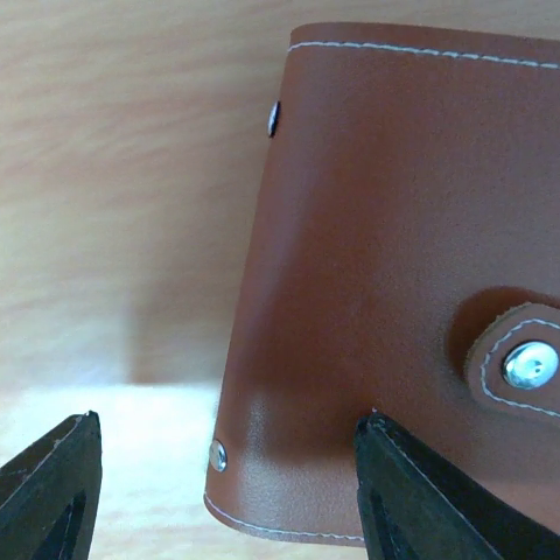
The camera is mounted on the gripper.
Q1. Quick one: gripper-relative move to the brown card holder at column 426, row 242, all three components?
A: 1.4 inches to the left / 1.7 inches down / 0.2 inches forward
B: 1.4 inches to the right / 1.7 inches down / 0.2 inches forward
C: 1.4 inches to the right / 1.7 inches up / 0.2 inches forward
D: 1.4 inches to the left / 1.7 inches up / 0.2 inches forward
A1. C

